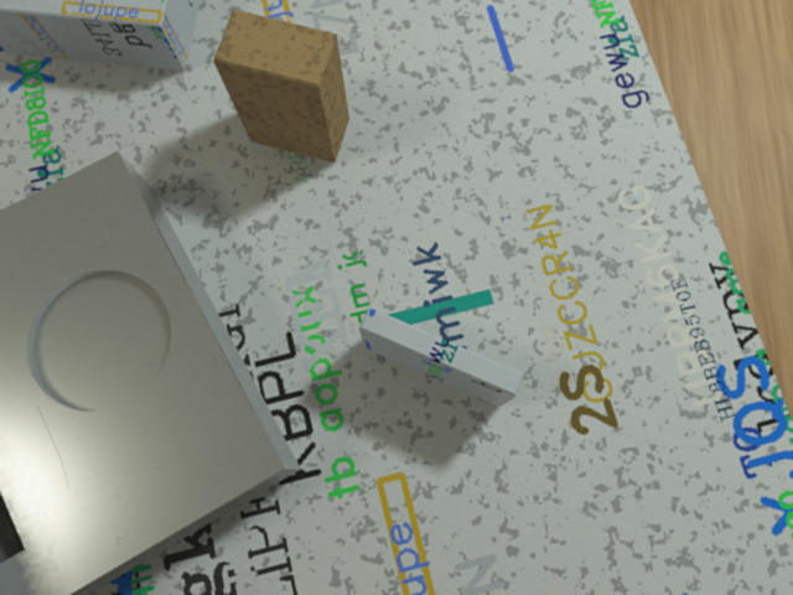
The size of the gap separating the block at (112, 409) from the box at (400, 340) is 2 inches.
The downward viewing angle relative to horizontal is 76°.
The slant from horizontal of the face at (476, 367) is 0°.
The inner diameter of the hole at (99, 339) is 2 inches.
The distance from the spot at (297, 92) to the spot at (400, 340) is 4 inches.
